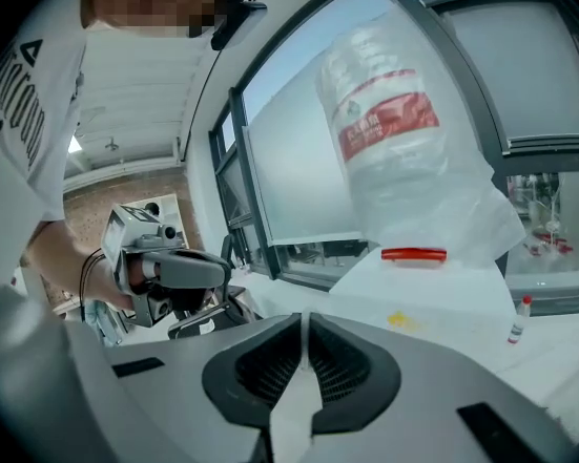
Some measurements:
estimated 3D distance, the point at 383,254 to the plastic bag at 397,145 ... 172 mm
